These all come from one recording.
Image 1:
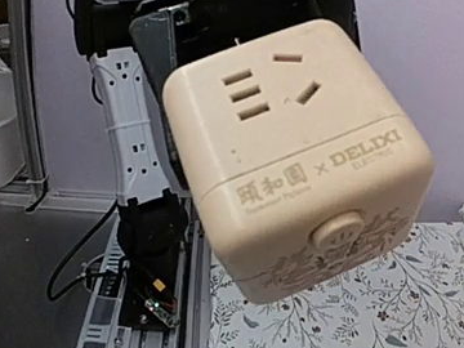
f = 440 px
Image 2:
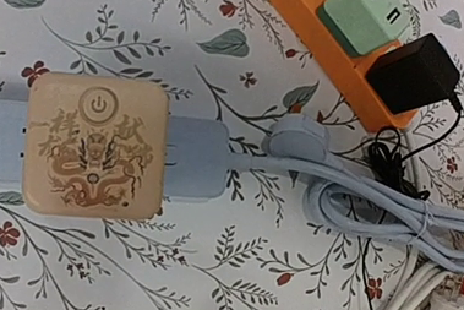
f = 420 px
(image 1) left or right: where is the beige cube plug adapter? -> Right
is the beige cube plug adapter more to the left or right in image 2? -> Left
